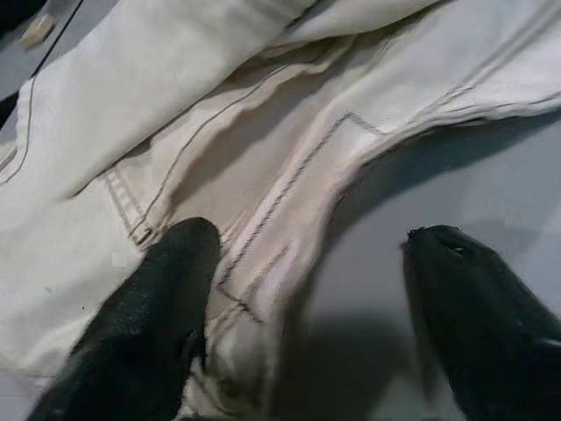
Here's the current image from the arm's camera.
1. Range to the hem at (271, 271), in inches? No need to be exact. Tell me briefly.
From the lens, the hem at (271, 271) is about 4 in away.
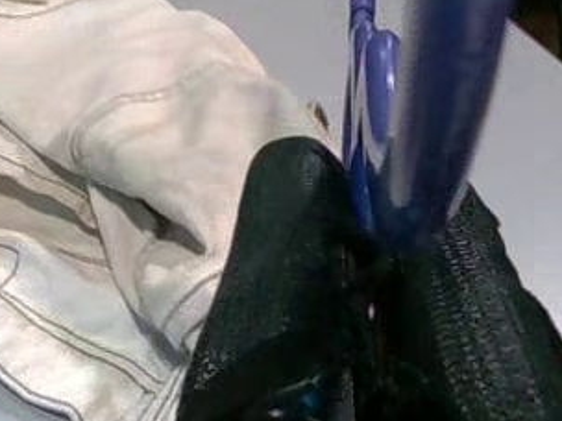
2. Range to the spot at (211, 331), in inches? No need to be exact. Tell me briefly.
From the lens, the spot at (211, 331) is about 3 in away.
